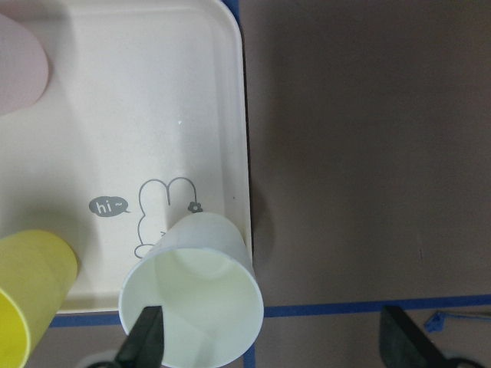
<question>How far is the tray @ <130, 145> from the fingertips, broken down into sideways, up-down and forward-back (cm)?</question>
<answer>left by 9.6; up by 7.5; forward by 9.9</answer>
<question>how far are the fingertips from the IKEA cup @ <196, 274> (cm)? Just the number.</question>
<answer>13.1</answer>
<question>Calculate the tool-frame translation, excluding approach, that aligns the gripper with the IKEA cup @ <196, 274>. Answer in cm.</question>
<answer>left by 5.3; down by 2.6</answer>
